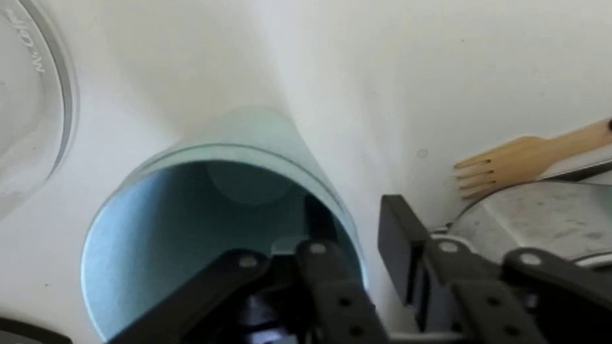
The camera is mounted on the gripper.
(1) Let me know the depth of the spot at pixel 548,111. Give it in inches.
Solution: approx. 10.9in
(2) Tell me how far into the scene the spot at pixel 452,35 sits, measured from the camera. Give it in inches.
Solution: approx. 10.3in
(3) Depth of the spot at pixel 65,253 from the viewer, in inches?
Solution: approx. 11.8in
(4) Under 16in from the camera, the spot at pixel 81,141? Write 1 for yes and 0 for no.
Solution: 1
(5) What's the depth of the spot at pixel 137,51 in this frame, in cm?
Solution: approx. 25.7cm
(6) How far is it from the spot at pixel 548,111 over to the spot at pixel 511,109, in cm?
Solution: approx. 1.9cm
